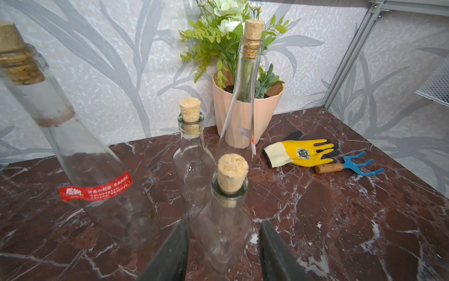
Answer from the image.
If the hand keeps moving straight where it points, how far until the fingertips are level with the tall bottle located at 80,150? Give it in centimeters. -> 7.6 centimeters
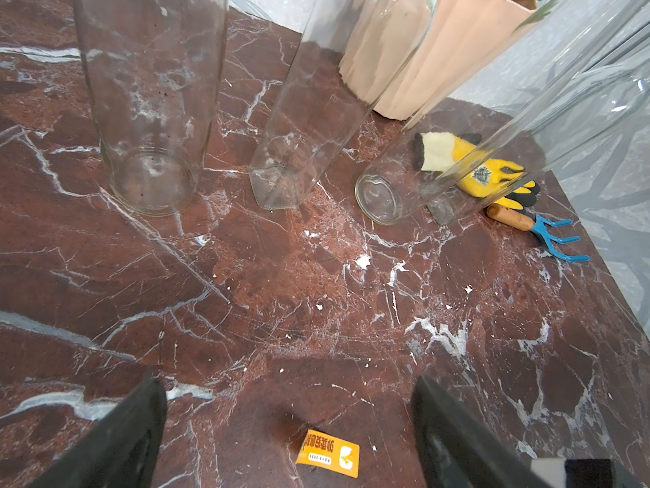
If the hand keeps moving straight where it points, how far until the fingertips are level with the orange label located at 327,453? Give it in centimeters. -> 6.3 centimeters
